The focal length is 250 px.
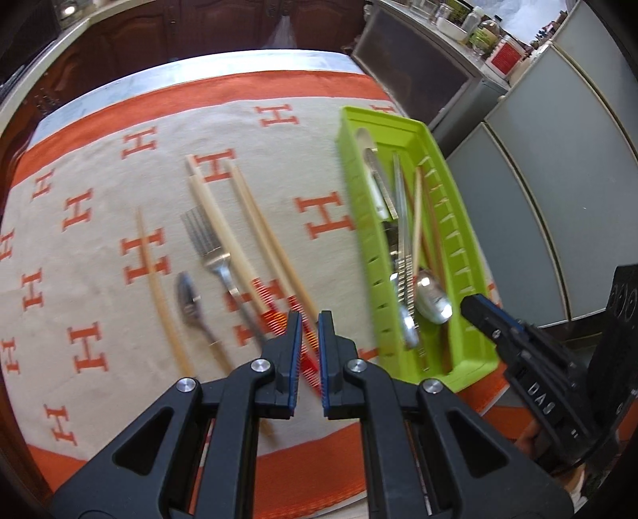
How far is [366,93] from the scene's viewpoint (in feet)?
1.093

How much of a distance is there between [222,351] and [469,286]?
23.9 cm

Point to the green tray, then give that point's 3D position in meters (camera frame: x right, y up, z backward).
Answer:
(471,361), at (0.166, -0.116, -0.197)

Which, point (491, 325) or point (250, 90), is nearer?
point (491, 325)

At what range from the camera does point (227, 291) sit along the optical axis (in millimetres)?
189

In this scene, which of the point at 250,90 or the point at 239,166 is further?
the point at 250,90

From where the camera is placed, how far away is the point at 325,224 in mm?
229

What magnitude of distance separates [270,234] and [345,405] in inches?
6.42

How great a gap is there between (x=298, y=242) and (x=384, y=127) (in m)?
0.182

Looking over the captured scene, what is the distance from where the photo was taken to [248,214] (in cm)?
21.5

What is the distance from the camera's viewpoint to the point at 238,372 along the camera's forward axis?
7.5cm

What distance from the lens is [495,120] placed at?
1.399ft

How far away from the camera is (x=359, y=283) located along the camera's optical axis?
216 mm

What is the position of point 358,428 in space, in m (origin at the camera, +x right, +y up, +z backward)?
(0.040, -0.153, -0.169)

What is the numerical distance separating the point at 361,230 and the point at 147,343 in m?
0.216

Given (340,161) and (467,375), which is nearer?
(467,375)

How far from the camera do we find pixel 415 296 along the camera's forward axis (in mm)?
205

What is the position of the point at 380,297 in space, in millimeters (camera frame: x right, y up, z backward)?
(56, -38, -192)
